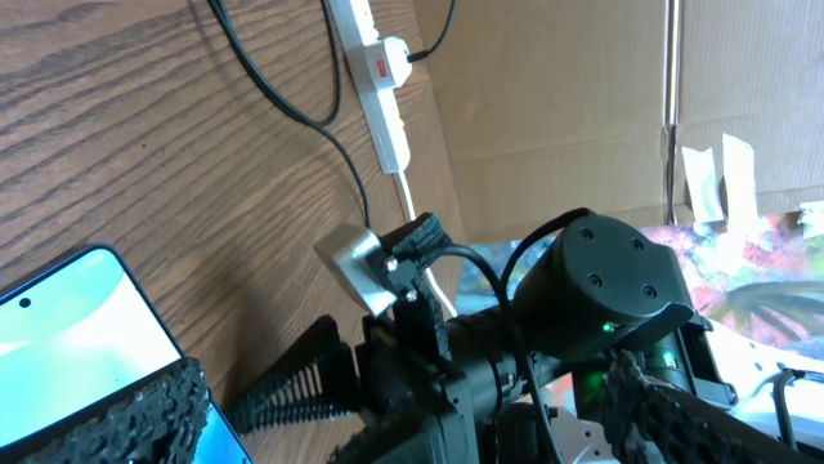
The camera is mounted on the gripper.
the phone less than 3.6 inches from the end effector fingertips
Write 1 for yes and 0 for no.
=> 0
